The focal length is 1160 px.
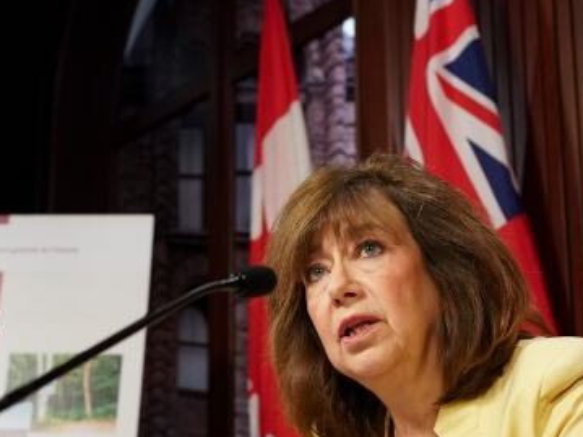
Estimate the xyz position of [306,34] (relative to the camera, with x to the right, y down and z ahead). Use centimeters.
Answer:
(5, -70, 449)

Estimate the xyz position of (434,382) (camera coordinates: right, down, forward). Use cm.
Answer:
(21, 24, 167)

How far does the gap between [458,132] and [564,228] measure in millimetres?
337

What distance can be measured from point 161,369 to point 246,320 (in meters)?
0.91

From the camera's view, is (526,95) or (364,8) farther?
(364,8)

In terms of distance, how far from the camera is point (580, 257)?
2728mm

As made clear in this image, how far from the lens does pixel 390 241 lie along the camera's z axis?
1.72m

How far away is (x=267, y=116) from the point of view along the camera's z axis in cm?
399

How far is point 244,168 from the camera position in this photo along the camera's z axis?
5090 mm

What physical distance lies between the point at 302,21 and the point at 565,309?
6.95 ft

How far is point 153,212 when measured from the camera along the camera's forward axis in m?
5.74

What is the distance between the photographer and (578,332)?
8.81 feet

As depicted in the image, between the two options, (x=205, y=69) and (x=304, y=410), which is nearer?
(x=304, y=410)

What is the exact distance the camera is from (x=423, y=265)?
172 centimetres

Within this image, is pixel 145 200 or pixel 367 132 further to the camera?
pixel 145 200

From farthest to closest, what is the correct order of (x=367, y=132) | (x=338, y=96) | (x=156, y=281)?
(x=156, y=281), (x=338, y=96), (x=367, y=132)

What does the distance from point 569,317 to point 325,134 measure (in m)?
2.12

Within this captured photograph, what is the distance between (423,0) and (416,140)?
381 mm

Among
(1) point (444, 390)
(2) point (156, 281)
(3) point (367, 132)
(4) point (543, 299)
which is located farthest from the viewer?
(2) point (156, 281)

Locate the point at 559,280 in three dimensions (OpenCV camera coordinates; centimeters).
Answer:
(63, 15, 275)

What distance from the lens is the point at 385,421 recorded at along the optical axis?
5.93 ft

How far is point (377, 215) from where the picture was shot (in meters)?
1.74

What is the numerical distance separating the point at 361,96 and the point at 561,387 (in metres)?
2.23
